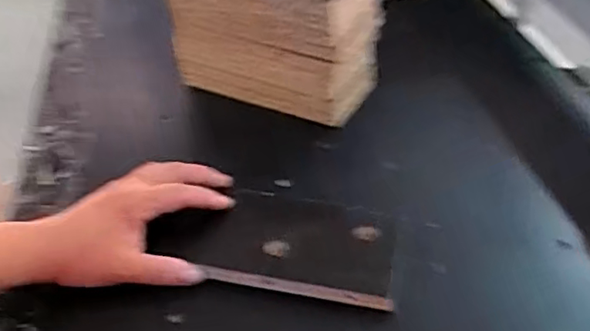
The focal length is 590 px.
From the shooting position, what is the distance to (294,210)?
0.508m

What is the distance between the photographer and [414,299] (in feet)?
1.474

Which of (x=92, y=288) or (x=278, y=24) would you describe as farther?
(x=278, y=24)

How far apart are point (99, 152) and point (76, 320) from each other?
240mm

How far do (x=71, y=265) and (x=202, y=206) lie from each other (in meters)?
0.110

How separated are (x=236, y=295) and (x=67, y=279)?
127 mm

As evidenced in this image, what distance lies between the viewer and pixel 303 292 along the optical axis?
0.444 metres

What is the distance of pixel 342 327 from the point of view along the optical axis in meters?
0.430

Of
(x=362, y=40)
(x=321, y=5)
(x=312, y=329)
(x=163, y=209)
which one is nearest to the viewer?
(x=312, y=329)

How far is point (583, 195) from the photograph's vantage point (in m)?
0.576

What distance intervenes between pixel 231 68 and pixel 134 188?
21.7cm

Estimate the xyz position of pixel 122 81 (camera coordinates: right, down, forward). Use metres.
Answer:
(-0.207, -0.100, 0.716)

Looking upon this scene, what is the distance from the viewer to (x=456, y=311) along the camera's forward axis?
439 millimetres

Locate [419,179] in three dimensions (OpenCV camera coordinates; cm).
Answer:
(11.7, 1.4, 54.4)

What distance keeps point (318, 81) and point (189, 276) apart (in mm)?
246

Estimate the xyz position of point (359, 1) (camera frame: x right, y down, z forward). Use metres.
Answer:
(0.063, -0.159, 0.572)

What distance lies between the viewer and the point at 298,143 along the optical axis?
0.603 metres

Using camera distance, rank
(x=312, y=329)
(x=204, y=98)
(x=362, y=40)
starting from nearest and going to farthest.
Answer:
(x=312, y=329) → (x=362, y=40) → (x=204, y=98)

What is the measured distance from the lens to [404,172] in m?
0.555

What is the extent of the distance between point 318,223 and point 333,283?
0.215ft

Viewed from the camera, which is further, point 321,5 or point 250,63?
point 250,63

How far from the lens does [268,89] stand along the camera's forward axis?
631 mm

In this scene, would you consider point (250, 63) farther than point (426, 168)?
Yes
